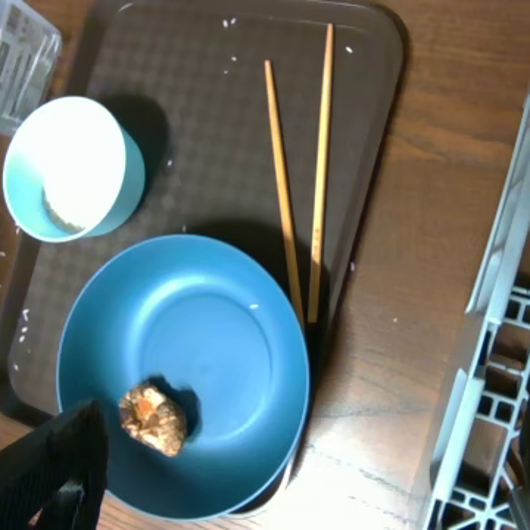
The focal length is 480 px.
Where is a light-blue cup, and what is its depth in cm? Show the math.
Position in the image: (75, 168)
Edges: (59, 99), (84, 236)
Span in the image = √((84 - 59)² + (236 - 99)²) = 139 px
Actual span ≈ 11.5 cm
Depth = focal length × actual span / span in the image = 480 × 11.5 / 139 = 39.7 cm
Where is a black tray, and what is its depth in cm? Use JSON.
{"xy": [170, 58], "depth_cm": 42.2}
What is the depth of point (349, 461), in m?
0.354
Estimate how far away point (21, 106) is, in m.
0.431
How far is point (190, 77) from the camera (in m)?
0.414
